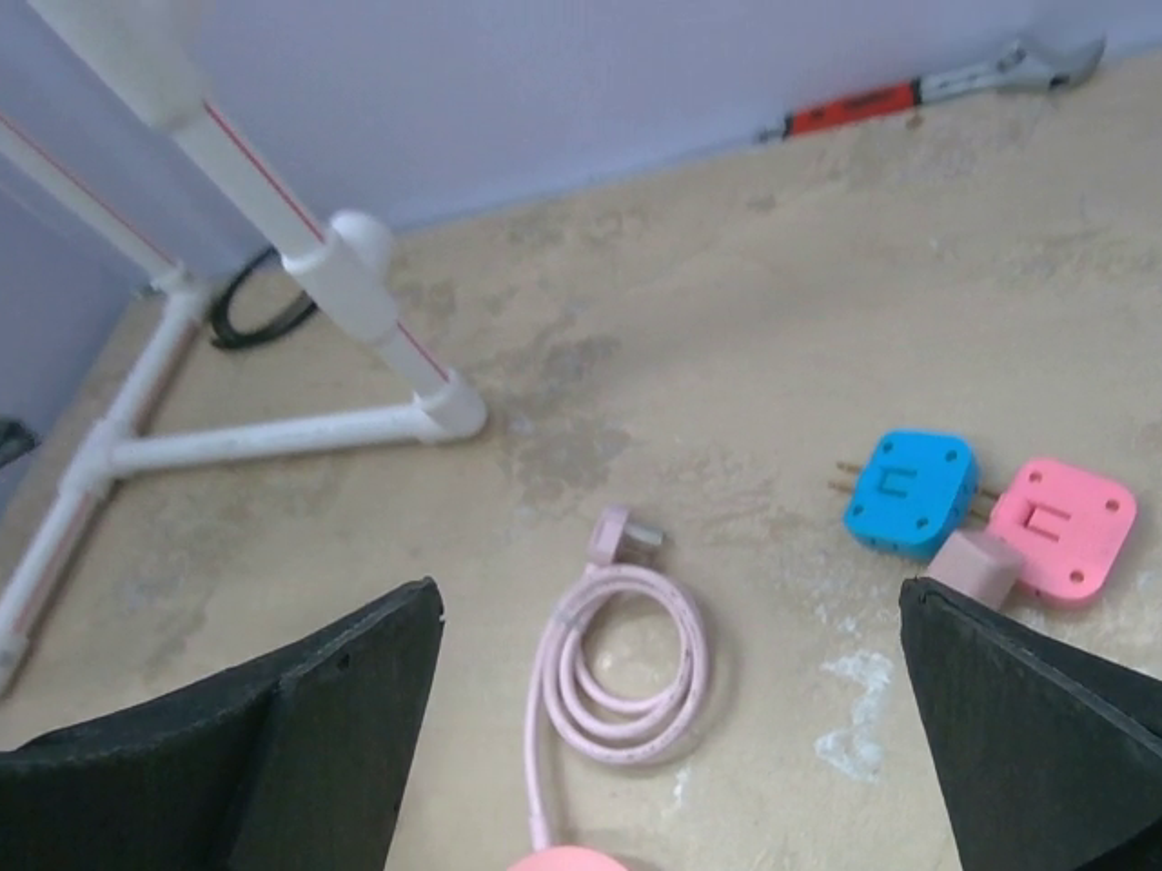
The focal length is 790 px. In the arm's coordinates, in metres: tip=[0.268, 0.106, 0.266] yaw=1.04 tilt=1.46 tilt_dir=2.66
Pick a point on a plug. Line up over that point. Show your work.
Plug: pixel (914, 485)
Where the gripper would land: (882, 830)
Offset right in the picture ≈ 0.042 m
Offset up in the picture ≈ 0.151 m
Picture right, in the arm's axes = (cos(yaw), sin(yaw)) = (cos(1.04), sin(1.04)) = (0.506, 0.862)
Picture up, in the arm's axes = (-sin(yaw), cos(yaw)) = (-0.862, 0.506)
Move = offset right × picture right + offset up × picture up = 0.042 × (0.506, 0.862) + 0.151 × (-0.862, 0.506) = (-0.109, 0.113) m
Target = tip + move = (0.268, 0.106) + (-0.109, 0.113) = (0.159, 0.219) m
Length of the move = √((-0.109)² + 0.113²) = 0.157 m
Lined up before moving (within 0.02 m)? 0.157 ≥ 0.02, so no
